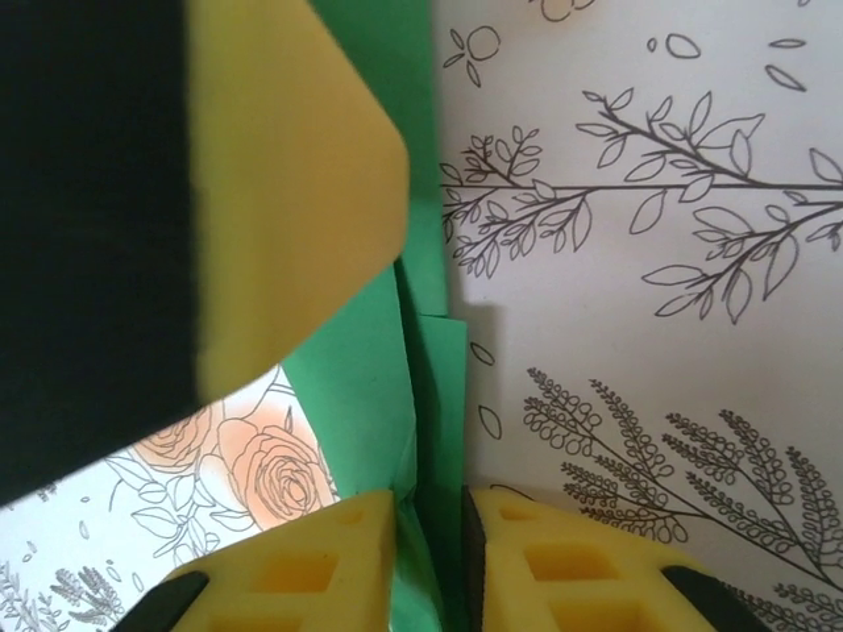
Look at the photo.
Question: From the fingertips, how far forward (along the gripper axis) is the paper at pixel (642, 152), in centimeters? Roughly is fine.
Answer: ~1 cm.

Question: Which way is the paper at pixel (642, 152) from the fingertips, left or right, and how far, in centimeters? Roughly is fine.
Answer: 3 cm right.

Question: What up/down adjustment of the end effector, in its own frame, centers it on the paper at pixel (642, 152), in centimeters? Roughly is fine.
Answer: 6 cm up.

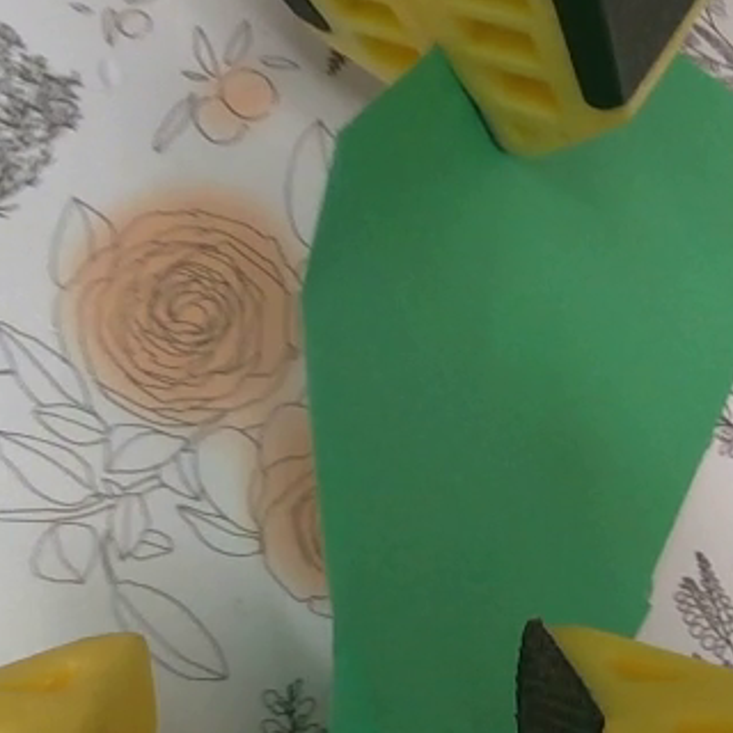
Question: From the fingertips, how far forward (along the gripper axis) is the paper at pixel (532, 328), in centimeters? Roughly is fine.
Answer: ~7 cm.

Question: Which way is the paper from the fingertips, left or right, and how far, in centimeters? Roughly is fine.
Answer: 3 cm right.

